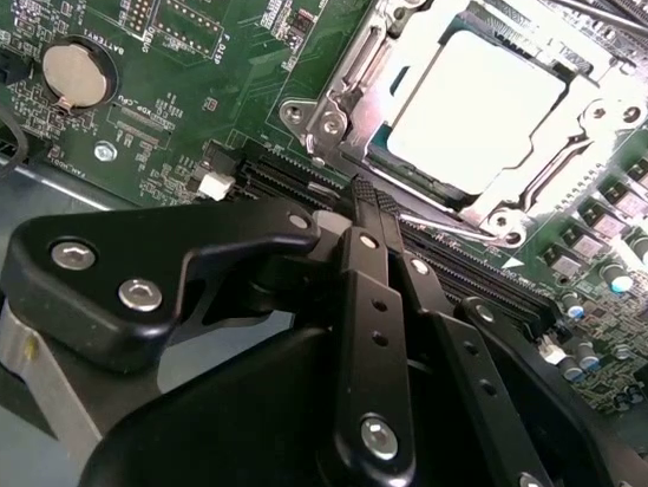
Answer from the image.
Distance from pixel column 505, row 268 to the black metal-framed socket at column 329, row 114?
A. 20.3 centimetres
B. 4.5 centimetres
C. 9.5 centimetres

C

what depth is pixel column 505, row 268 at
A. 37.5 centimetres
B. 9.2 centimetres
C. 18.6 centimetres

C

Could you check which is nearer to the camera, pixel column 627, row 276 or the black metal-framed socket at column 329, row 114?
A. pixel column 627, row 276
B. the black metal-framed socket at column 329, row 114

B

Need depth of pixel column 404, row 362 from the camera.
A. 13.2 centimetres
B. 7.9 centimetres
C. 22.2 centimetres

B

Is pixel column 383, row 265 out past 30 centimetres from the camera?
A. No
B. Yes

A

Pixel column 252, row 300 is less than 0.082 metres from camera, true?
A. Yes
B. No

B

